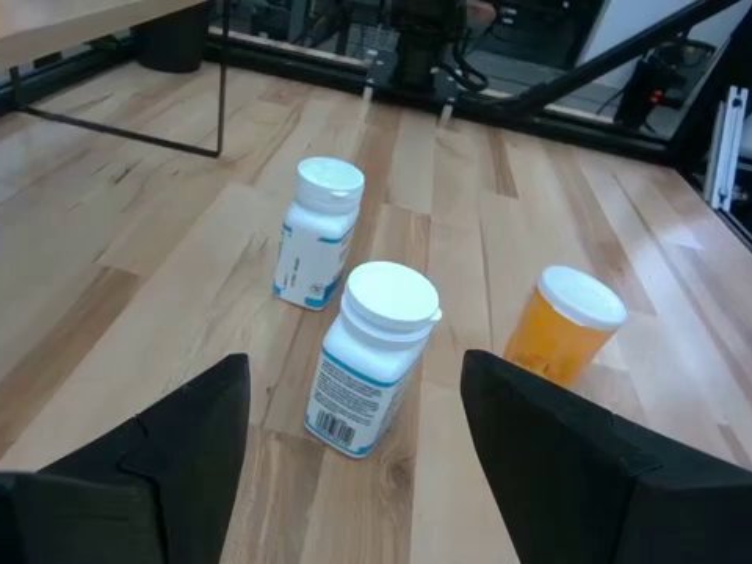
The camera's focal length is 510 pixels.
Supposing the image were spun a quarter turn twice, would the white bottle located at (389, 315) lie to the right or left of the orange bottle located at (574, 314)? -> right
If grasping right here misses the orange bottle located at (574, 314), should the retry be further to the right or left in the camera view? -> right
